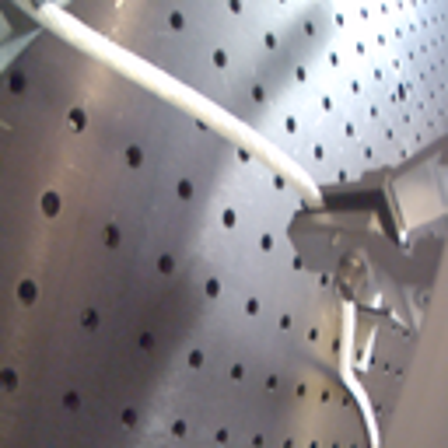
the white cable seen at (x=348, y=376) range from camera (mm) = 220
